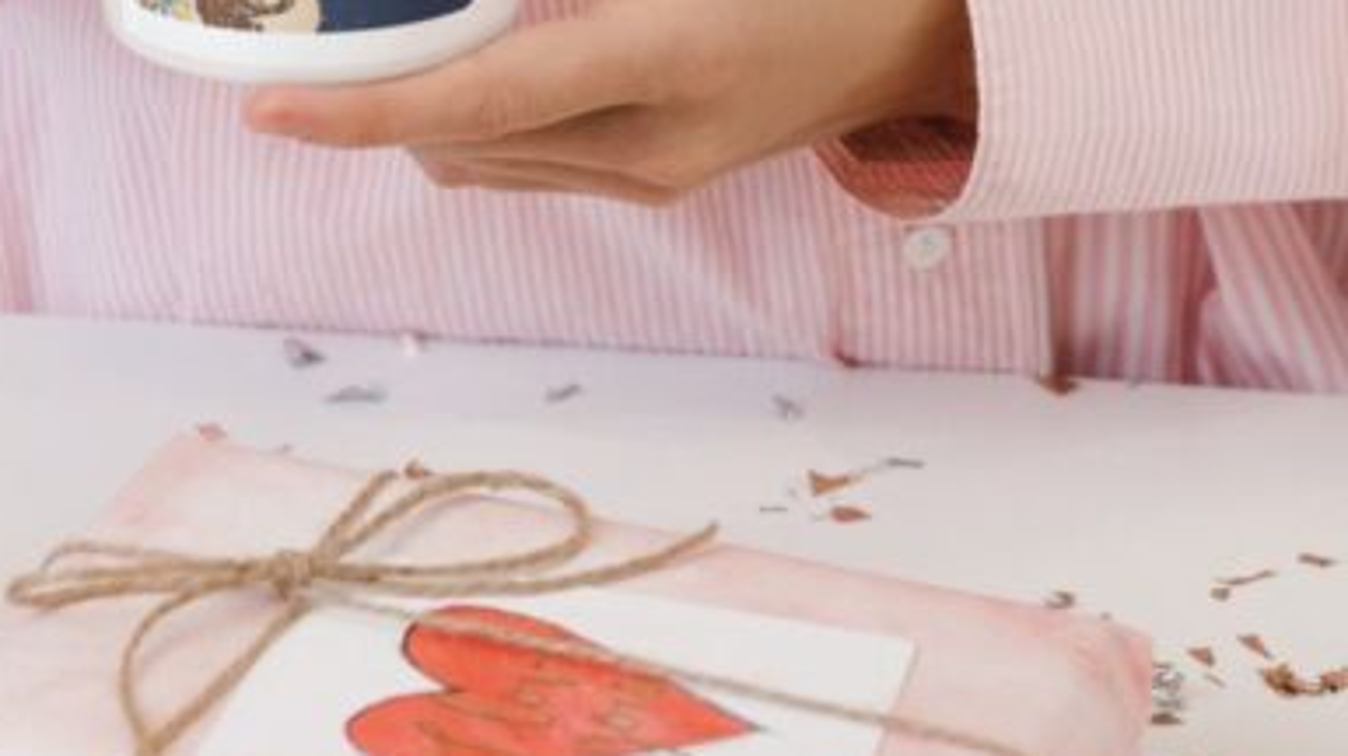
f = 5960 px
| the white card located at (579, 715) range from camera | 105cm. |
